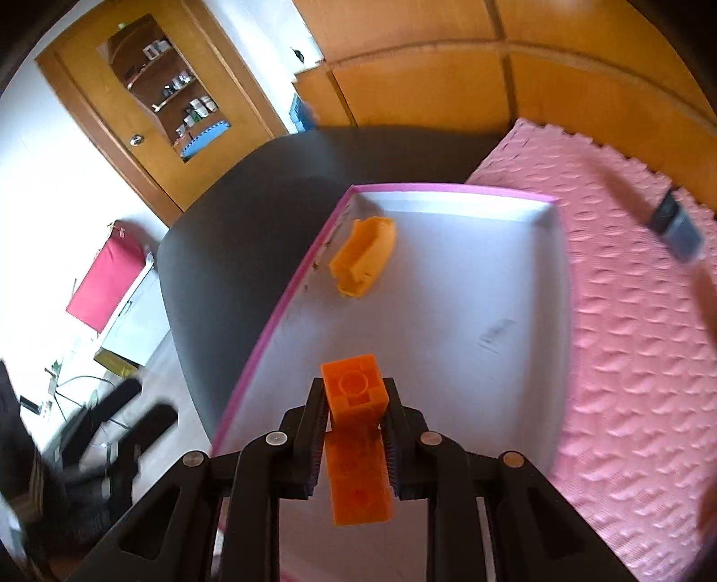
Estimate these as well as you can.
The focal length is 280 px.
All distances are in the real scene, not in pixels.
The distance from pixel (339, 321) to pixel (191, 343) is 24.6 centimeters.
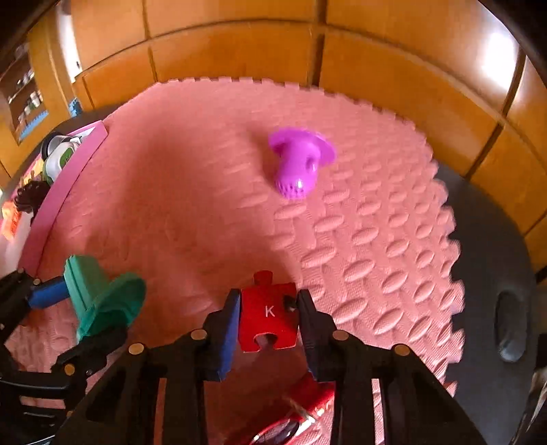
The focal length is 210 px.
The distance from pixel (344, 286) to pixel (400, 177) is 15.3 centimeters.
